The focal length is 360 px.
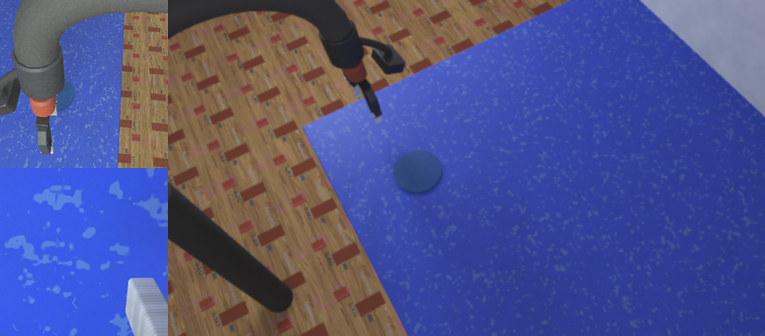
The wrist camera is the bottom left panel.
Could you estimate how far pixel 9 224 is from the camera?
18.6 centimetres

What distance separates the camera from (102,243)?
0.196m

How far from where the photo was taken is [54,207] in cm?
18.5

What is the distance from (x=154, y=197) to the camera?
18.9 cm
